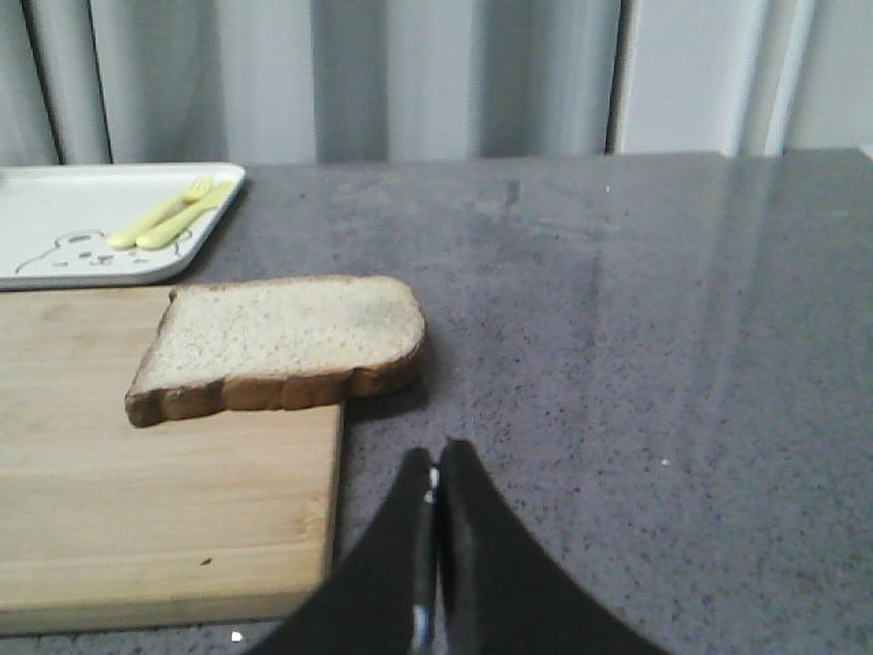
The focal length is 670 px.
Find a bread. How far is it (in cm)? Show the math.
Pixel: (325, 340)
Endpoints: (142, 359), (425, 326)
Apparent span = √((425 − 142)² + (359 − 326)²) = 285 px
True span ≈ 13.9 cm
Depth = focal length × true span ÷ apparent span = 670 × 13.9 ÷ 285 = 32.7 cm
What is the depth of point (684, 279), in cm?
46.9
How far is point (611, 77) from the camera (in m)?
0.737
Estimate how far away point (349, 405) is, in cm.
34.5
